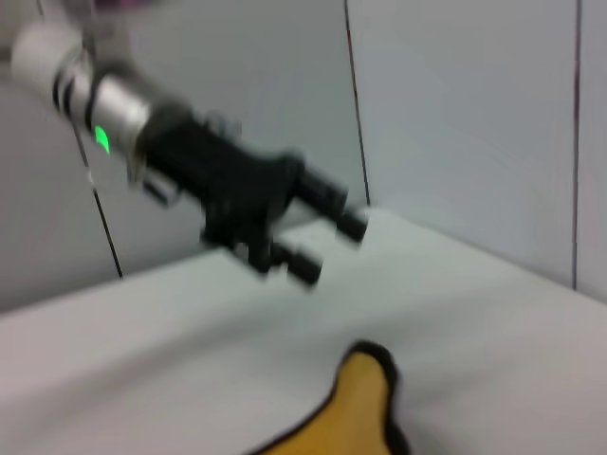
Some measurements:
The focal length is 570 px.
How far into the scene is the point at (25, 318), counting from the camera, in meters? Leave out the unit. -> 0.689
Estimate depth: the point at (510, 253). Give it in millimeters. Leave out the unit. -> 670
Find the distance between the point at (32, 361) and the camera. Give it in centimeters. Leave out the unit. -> 59.9
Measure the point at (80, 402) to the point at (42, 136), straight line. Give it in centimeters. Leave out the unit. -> 34.7
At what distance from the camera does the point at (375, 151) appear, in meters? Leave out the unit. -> 0.868
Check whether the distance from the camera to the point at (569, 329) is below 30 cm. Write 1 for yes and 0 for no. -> 0
